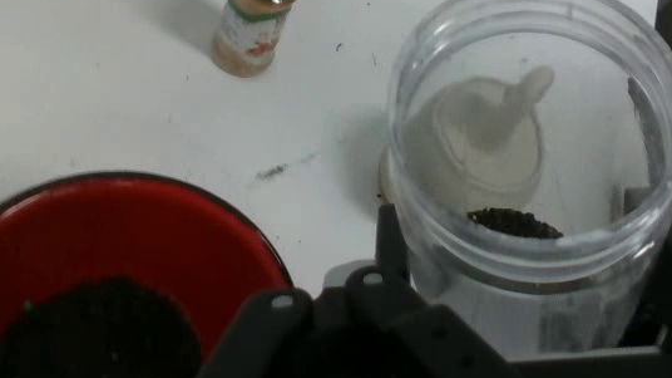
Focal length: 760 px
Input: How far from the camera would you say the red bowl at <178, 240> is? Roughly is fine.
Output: 36 cm.
